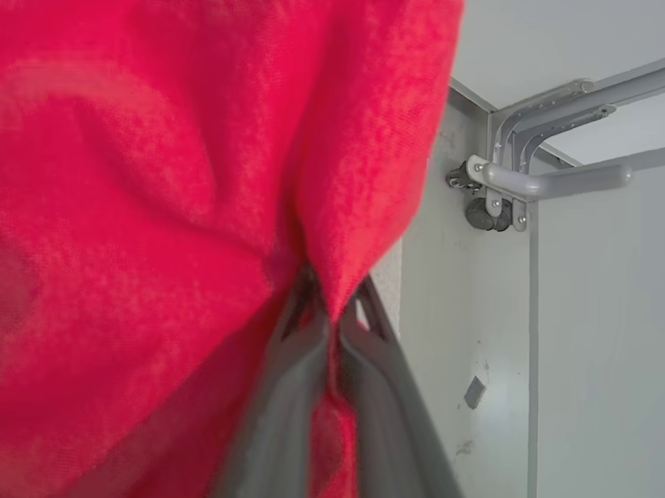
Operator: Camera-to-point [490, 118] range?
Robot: 81.3 cm
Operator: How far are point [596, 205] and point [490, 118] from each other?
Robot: 24.0 cm
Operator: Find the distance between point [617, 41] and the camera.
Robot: 60.2 cm
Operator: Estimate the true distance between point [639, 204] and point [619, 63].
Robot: 21.5 cm
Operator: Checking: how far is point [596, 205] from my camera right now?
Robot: 72.4 cm
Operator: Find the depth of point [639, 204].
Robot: 67.3 cm
